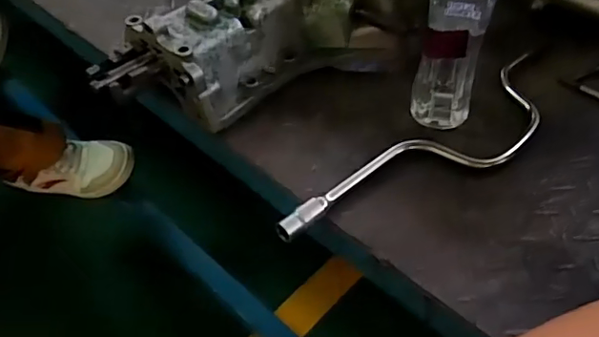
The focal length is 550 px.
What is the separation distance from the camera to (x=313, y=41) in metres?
0.586

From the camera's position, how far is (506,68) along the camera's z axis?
0.585 metres

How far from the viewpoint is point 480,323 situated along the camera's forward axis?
394 mm

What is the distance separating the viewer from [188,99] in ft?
1.704

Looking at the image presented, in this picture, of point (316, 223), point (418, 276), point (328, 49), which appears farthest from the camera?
point (328, 49)

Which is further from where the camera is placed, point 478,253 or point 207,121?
point 207,121

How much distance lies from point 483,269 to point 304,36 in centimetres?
30.4

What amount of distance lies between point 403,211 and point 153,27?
273mm

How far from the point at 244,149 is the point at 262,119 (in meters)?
0.040

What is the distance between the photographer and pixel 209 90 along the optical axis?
1.673ft

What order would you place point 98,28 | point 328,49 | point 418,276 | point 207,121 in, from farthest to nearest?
point 98,28 > point 328,49 > point 207,121 > point 418,276

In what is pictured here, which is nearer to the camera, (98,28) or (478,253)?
(478,253)

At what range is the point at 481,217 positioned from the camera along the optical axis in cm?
46.9

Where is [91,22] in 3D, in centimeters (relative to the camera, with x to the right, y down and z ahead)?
(-24.6, -17.4, 67.7)

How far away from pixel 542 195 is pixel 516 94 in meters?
0.124

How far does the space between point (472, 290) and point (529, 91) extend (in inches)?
10.76

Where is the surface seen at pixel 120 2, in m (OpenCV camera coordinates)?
(-0.219, -0.206, 0.700)

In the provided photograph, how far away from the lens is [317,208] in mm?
458

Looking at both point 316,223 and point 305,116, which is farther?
point 305,116

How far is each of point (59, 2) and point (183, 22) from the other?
10.45 inches

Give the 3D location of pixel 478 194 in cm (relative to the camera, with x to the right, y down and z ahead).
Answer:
(16.3, 2.4, 48.8)

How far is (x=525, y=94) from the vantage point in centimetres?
58.0

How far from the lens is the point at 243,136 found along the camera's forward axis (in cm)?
53.5
